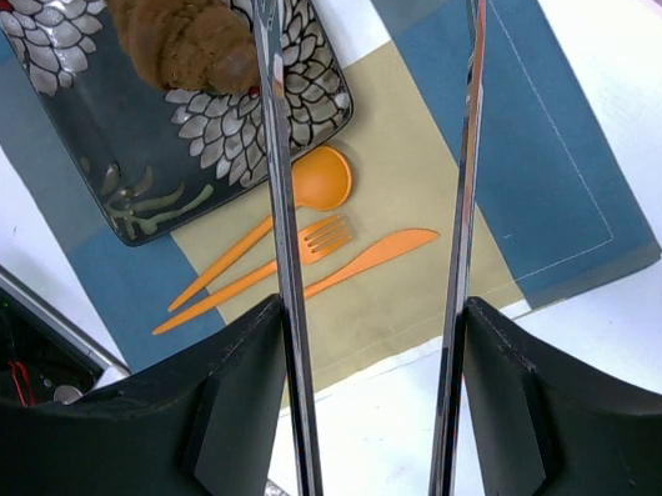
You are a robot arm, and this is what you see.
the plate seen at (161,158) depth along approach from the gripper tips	17.1 centimeters
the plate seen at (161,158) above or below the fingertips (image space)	above
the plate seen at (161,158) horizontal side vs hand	left
